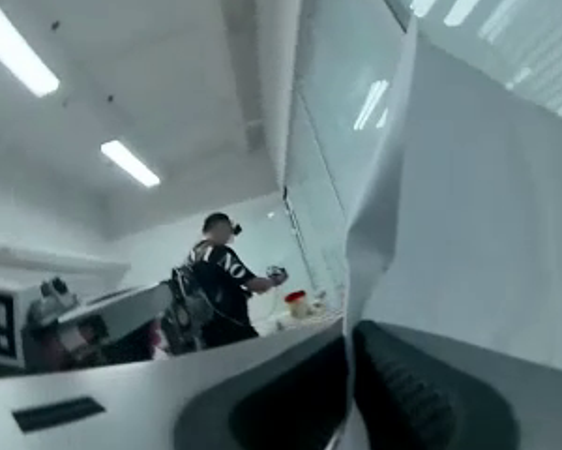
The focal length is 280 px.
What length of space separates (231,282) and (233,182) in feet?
11.00

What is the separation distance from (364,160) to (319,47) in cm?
63.2

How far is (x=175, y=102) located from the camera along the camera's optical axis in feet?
10.77

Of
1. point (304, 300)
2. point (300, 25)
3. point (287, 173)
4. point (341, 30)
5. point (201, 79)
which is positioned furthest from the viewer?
point (287, 173)

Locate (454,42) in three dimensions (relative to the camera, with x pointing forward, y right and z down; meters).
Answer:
(0.433, 0.345, -0.378)

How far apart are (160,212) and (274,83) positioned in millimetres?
3342

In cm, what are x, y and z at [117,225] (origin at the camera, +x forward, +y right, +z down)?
(488.7, -285.6, 7.7)

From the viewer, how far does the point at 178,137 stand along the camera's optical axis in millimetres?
4066

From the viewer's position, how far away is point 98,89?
2678 mm

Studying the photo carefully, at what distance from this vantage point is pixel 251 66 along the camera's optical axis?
10.173 feet

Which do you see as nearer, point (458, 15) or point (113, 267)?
point (458, 15)

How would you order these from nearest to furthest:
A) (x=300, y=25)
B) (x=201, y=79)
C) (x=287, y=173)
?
(x=300, y=25), (x=201, y=79), (x=287, y=173)

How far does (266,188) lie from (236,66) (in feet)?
7.61

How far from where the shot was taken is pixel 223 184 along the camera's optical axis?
5.01 metres

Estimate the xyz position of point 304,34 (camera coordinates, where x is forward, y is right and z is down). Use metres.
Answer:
(1.350, 0.084, -1.038)

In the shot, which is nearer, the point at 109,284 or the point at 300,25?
the point at 300,25

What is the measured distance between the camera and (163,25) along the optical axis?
2.18 meters

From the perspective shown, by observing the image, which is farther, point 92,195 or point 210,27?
point 92,195

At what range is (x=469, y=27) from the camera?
0.38 meters

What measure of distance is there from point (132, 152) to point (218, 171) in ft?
6.78

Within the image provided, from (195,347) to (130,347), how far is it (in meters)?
1.63

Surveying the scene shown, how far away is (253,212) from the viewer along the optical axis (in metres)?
4.92

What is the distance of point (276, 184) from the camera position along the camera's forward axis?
5.02 m
